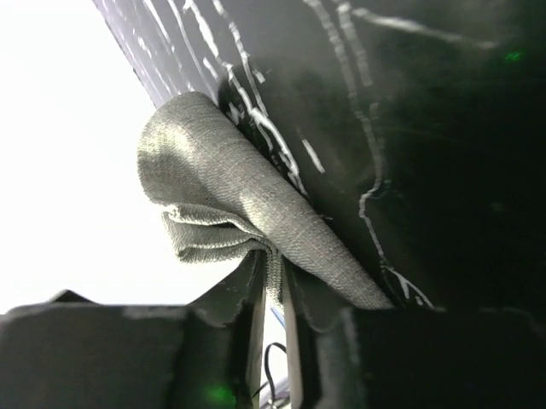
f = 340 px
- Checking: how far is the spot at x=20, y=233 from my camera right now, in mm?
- Its depth is about 516 millimeters.
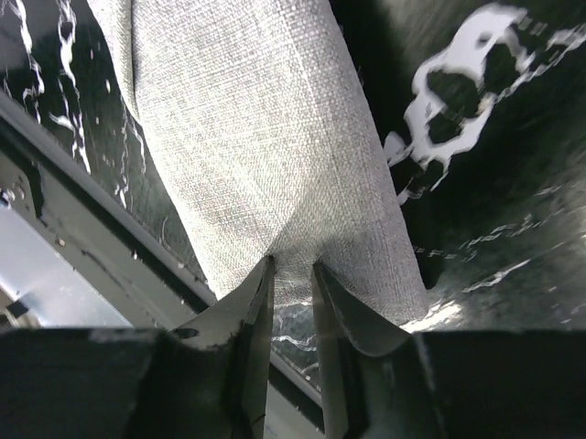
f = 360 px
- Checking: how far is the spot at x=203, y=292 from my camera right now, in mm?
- Its depth is about 260 millimeters.
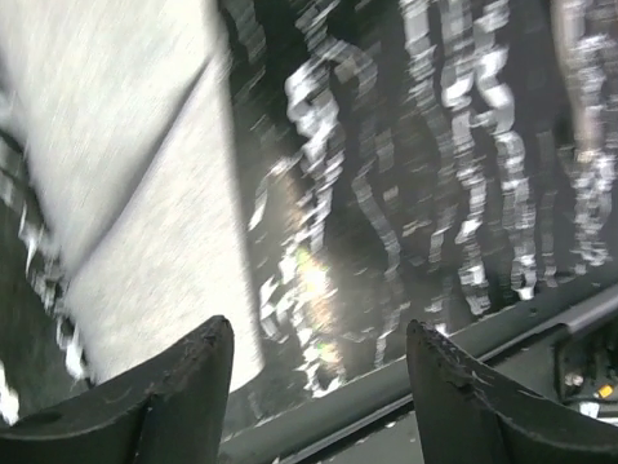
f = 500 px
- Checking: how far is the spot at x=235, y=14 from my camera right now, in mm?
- Its depth is about 285 millimeters.
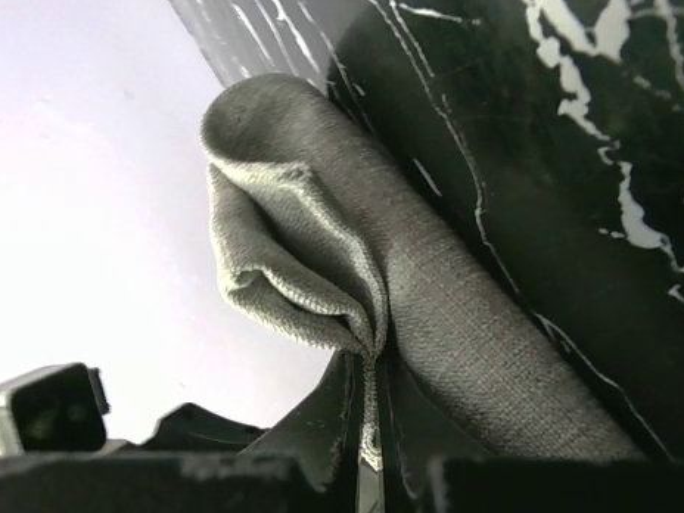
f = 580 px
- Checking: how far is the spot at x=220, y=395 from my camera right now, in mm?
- Its depth is about 651 millimeters.
